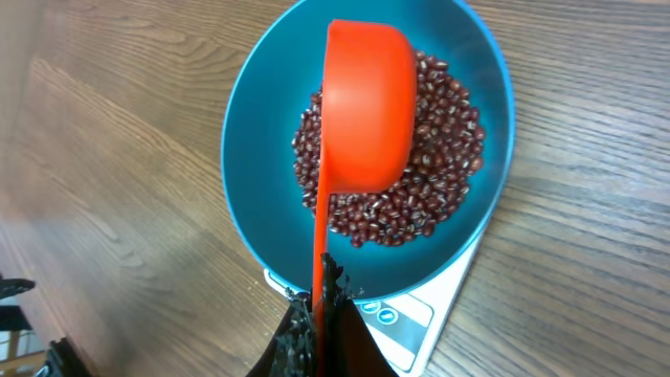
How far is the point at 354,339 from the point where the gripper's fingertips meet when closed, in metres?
0.029

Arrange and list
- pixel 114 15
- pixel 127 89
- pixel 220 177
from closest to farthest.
1. pixel 220 177
2. pixel 127 89
3. pixel 114 15

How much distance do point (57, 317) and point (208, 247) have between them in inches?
15.22

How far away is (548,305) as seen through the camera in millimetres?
208

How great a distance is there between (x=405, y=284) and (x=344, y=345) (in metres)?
0.098

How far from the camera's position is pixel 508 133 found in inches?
5.23

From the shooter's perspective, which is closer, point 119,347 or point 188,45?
point 188,45

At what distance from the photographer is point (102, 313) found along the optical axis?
475 millimetres

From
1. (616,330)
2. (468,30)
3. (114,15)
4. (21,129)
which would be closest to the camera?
(468,30)

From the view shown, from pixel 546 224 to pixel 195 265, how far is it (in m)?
0.339

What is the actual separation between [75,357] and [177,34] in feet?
1.599

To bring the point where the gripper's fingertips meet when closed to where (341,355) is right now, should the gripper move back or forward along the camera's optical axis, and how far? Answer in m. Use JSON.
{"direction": "back", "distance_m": 0.032}

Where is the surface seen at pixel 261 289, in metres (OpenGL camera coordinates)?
(-0.068, -0.099, -0.327)

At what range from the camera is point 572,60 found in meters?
0.210

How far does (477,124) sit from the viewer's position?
18.9cm

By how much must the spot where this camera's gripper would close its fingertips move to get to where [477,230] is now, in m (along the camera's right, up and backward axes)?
(0.058, 0.017, -0.040)

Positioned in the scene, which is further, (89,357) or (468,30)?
(89,357)

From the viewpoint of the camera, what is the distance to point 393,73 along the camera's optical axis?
0.104 metres

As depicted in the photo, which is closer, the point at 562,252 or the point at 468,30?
the point at 468,30

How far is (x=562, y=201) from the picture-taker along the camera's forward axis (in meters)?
0.207

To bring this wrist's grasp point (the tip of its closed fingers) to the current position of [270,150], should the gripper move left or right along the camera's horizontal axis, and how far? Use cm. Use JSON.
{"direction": "left", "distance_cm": 4.3}

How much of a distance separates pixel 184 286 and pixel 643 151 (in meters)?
0.417

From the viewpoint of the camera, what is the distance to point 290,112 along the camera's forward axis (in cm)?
24.4

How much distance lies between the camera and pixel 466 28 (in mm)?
152

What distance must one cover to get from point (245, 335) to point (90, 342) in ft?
1.031

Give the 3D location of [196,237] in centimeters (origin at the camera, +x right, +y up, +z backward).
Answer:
(-15.3, -5.6, -38.0)

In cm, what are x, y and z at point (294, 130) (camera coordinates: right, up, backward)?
(-2.7, 4.1, -24.9)
